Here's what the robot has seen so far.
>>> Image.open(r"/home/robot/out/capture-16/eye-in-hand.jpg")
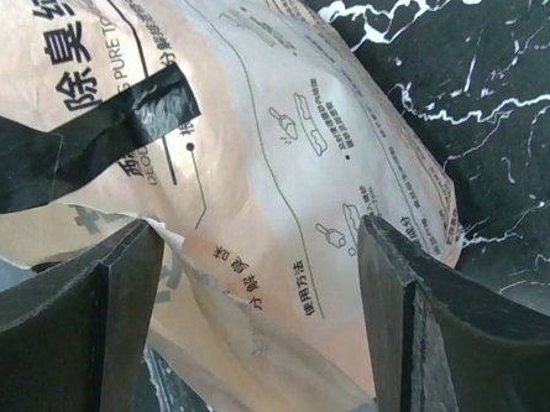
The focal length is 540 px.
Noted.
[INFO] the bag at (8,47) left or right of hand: left
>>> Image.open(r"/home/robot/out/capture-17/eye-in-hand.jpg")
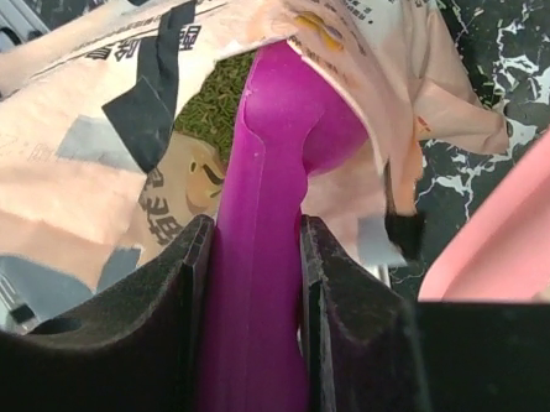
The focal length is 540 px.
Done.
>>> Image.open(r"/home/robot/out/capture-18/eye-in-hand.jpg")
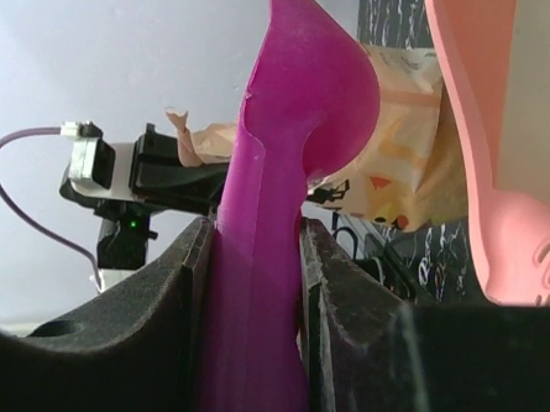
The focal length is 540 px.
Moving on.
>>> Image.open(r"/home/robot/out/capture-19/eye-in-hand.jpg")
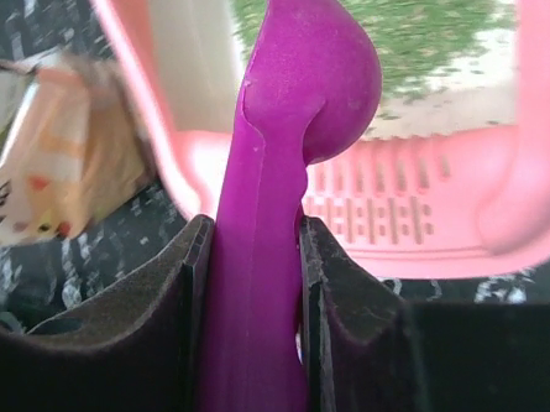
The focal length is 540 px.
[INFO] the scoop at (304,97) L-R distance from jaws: right: 0.6 inches
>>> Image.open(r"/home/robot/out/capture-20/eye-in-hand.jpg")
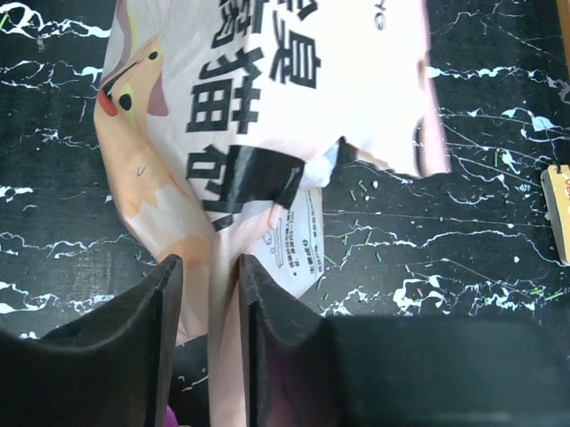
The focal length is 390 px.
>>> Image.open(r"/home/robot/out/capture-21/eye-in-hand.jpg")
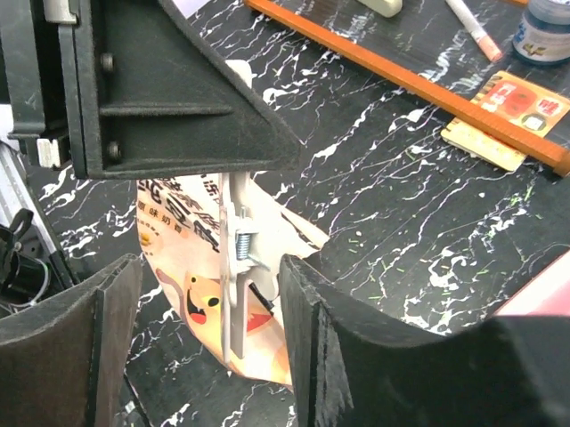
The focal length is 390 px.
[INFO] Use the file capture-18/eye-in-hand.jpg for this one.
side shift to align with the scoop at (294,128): right: 0.4 inches
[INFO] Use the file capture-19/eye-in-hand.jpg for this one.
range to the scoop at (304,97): 6.4 inches
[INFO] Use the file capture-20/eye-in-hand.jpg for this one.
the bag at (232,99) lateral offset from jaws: right: 0.4 inches
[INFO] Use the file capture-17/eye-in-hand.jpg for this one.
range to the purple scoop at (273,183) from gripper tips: 0.7 inches
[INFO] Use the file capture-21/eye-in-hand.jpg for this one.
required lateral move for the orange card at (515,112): right
